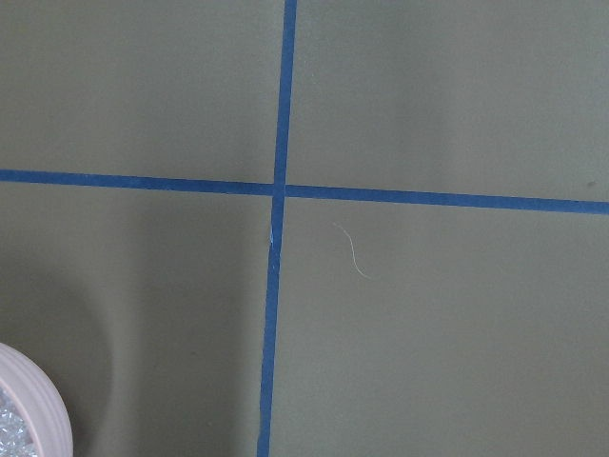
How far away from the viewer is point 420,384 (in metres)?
0.36

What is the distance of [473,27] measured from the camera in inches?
14.59

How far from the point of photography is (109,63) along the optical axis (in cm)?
37.3

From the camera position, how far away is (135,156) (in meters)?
0.37

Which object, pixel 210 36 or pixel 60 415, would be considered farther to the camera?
pixel 210 36

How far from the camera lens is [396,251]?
36.6cm

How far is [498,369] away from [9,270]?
41.6 centimetres

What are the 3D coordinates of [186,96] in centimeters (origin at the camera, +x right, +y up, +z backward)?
(-10.0, 11.0, -37.2)

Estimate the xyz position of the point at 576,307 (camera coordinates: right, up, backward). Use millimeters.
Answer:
(224, -66, -364)

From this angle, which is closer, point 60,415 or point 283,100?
point 60,415

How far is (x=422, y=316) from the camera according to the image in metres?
0.36

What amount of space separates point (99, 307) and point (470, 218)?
0.32 metres

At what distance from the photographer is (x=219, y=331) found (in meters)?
0.37

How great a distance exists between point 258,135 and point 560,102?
0.838 feet

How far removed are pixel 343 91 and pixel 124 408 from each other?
0.32 meters

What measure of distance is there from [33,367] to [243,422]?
0.534 ft

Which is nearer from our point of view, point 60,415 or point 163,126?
point 60,415

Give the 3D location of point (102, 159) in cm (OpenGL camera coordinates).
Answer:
(-17.1, 5.7, -37.1)

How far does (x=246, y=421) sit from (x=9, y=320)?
216mm

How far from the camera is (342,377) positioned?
0.36 meters

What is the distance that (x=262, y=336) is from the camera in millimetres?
366
